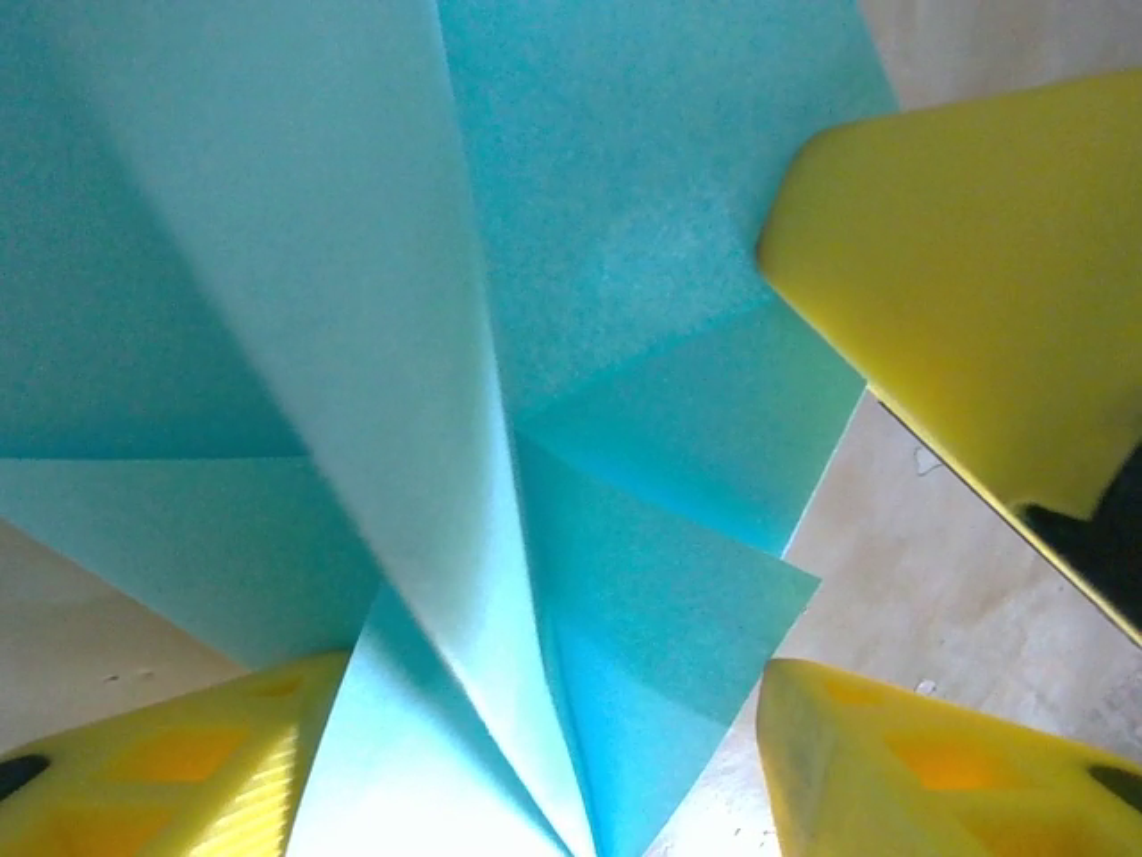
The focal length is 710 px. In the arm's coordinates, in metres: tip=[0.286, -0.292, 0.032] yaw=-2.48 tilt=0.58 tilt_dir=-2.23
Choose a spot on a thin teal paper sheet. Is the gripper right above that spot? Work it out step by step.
Thin teal paper sheet: at (272, 222)
Where the gripper would land: (541, 666)
Offset right in the image: about -0.027 m
Offset up in the image: about 0.059 m
Image right, in the arm's axes = (cos(yaw), sin(yaw)) = (cos(-2.48), sin(-2.48)) = (-0.789, -0.614)
Image up, in the arm's axes = (-sin(yaw), cos(yaw)) = (0.614, -0.789)
Move = offset right * image right + offset up * image up = -0.027 * (-0.789, -0.614) + 0.059 * (0.614, -0.789) = (0.058, -0.030) m
Goal = tip + move = (0.286, -0.292) + (0.058, -0.030) = (0.344, -0.322) m
Length of the move = sqrt(0.058^2 + (-0.030)^2) = 0.065 m
Lined up (within 0.02 m)? 0.065 >= 0.02, so no
